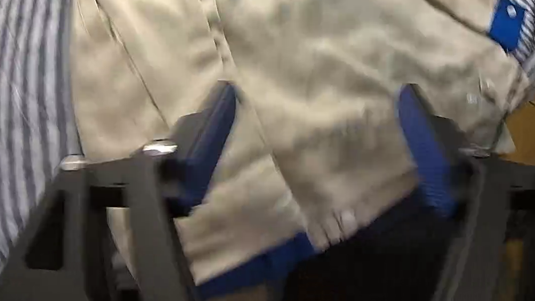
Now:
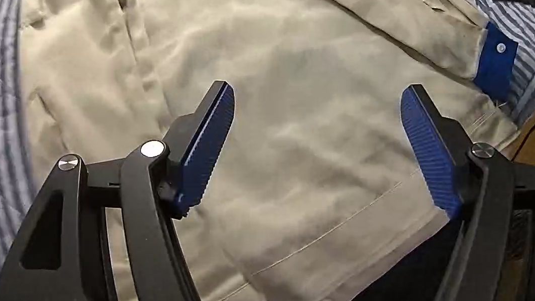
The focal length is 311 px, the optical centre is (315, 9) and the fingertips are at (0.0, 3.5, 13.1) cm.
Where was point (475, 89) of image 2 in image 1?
[488, 39]
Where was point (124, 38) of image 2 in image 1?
out of view
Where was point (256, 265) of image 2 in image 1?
[286, 155]
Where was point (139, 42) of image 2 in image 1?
out of view
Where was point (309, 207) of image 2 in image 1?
[340, 108]
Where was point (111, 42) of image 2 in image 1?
out of view
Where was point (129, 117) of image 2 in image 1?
[182, 17]
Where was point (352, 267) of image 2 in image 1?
[377, 178]
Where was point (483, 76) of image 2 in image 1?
[496, 30]
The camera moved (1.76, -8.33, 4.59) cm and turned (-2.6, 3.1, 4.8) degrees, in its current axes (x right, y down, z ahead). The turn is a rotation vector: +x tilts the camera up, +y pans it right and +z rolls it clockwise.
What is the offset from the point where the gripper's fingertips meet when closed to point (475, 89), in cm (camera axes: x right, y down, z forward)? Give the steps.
In image 1: (488, 39)
Lens distortion: too large to triangulate
Depth by eye: about 30.0 cm
Right of the camera: about 17.6 cm
Down from the camera: about 8.7 cm
Offset = (right, down, depth) - fingertips = (17.6, 8.7, 30.0) - (0.0, 3.5, 13.1) = (17.6, 5.2, 16.9) cm
Would closing now pinch that exact spot? no
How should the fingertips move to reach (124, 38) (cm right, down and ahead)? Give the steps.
In image 1: out of view, so can't triangulate
Depth by eye: about 25.1 cm
Right of the camera: about -17.9 cm
Down from the camera: about 2.7 cm
Offset = (right, down, depth) - fingertips = (-17.9, 2.7, 25.1) - (0.0, 3.5, 13.1) = (-17.9, -0.8, 12.0) cm
Would closing now pinch that exact spot? no
